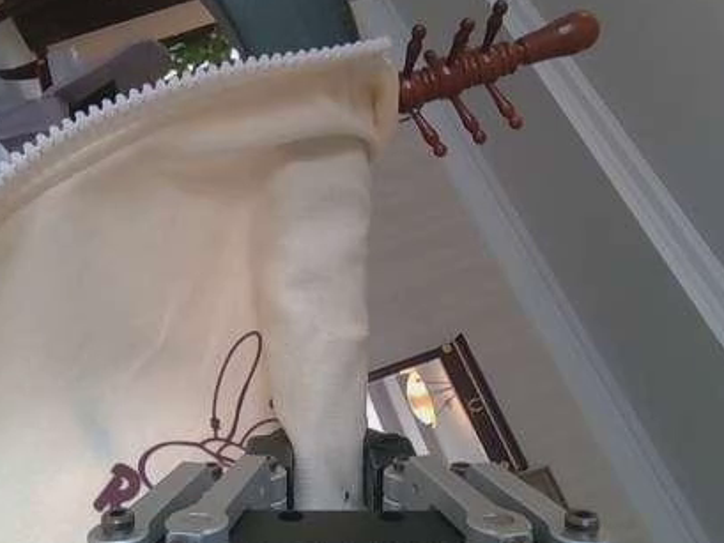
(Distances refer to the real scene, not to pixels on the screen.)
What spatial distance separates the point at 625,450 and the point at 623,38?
1.93 metres

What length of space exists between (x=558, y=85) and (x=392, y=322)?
143.8 cm

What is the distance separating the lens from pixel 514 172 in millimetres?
3908

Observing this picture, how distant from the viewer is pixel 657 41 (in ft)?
8.94

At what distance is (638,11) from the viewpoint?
276.3cm

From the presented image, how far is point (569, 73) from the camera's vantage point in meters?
3.27

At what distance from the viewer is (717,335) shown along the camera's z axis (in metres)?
2.75

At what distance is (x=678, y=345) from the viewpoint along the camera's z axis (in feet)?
9.87

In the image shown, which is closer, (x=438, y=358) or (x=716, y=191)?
(x=716, y=191)

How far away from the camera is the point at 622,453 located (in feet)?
11.51

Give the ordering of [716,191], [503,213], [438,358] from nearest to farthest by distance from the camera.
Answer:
[716,191]
[438,358]
[503,213]

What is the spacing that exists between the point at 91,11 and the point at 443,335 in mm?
3375

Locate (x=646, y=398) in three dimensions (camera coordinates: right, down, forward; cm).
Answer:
(133.9, 60.7, 340.6)

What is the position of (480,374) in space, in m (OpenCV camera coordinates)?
(0.598, 0.527, 3.608)

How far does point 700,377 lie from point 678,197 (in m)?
0.74

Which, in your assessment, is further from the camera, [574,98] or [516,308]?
[516,308]

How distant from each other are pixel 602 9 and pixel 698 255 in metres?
1.06

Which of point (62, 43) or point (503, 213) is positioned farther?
point (62, 43)

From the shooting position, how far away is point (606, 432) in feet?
11.66

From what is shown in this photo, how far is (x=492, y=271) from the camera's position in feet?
12.98

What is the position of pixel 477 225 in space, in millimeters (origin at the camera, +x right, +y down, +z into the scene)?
(652, -262, 4092)

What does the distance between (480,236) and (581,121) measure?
40.85 inches

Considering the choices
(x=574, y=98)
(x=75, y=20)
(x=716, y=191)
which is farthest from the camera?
(x=75, y=20)
